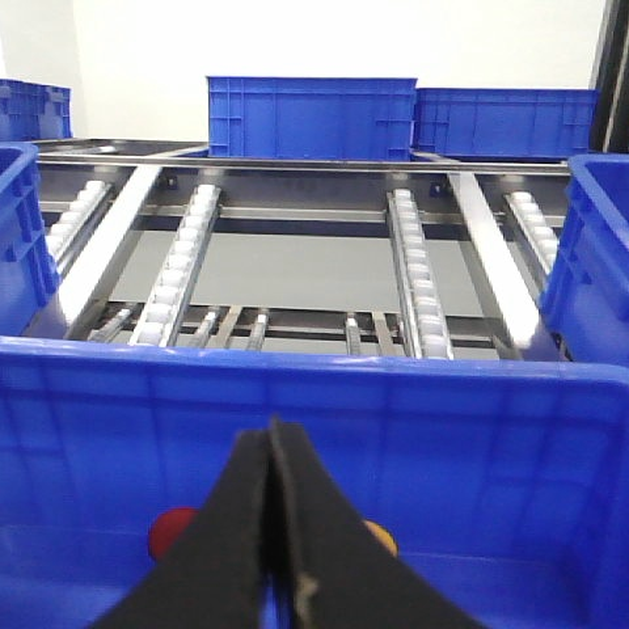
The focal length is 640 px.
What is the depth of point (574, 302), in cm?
61.3
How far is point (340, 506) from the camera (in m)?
0.086
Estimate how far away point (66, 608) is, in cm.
41.5
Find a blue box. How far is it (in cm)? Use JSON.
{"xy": [461, 123], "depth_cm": 165.8}
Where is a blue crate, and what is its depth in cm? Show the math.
Location: (283, 118)
Opposite edges: (209, 117), (411, 119)
Span in pixels = sqrt((411 - 209)^2 + (119 - 117)^2) = 202 px
True span ≈ 42.4 cm
Distance from the camera = focal length * true span / span in pixels = 640 * 42.4 / 202 = 134.3 cm
